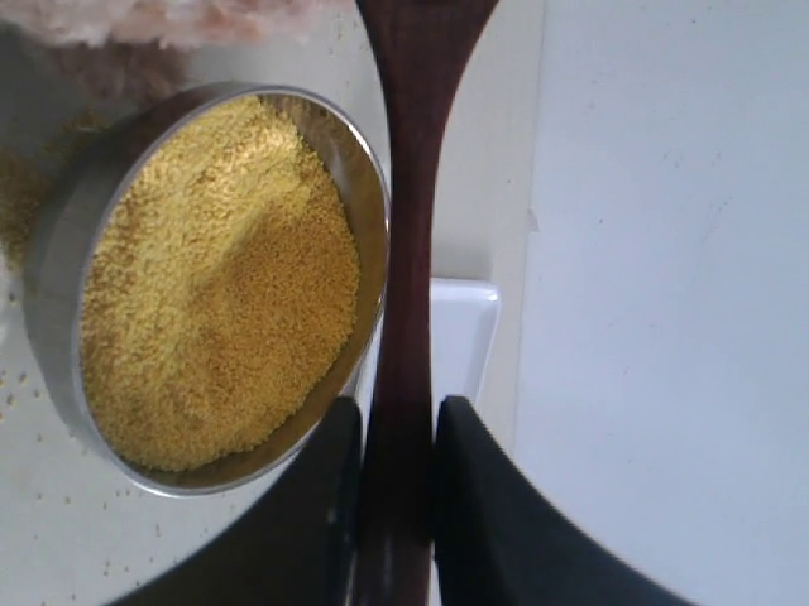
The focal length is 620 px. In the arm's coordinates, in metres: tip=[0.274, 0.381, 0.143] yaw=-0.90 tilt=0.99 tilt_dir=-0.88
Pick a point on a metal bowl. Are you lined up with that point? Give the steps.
Metal bowl: at (71, 221)
Spot straight below the gripper: (78, 316)
Error right in the picture ≈ -0.002 m
Error up in the picture ≈ 0.028 m
Picture right, in the arm's axes = (cos(yaw), sin(yaw)) = (cos(-0.90), sin(-0.90)) = (0.622, -0.783)
Picture up, in the arm's axes = (-sin(yaw), cos(yaw)) = (0.783, 0.622)
Move = error right × picture right + error up × picture up = -0.002 × (0.622, -0.783) + 0.028 × (0.783, 0.622) = (0.021, 0.019) m
Target = tip + move = (0.274, 0.381) + (0.021, 0.019) = (0.295, 0.400) m
Length of the move = √(0.021² + 0.019²) = 0.028 m
Lined up (within 0.02 m)? 0.028 ≥ 0.02, so no
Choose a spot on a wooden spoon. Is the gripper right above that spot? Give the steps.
Wooden spoon: at (422, 38)
Spot straight below the gripper: (78, 316)
Error right in the picture ≈ 0.009 m
Error up in the picture ≈ 0.073 m
Picture right, in the arm's axes = (cos(yaw), sin(yaw)) = (cos(-0.90), sin(-0.90)) = (0.622, -0.783)
Picture up, in the arm's axes = (-sin(yaw), cos(yaw)) = (0.783, 0.622)
Move = error right × picture right + error up × picture up = 0.009 × (0.622, -0.783) + 0.073 × (0.783, 0.622) = (0.063, 0.038) m
Target = tip + move = (0.274, 0.381) + (0.063, 0.038) = (0.337, 0.419) m
Length of the move = √(0.063² + 0.038²) = 0.074 m
Lined up (within 0.02 m)? 0.074 ≥ 0.02, so no
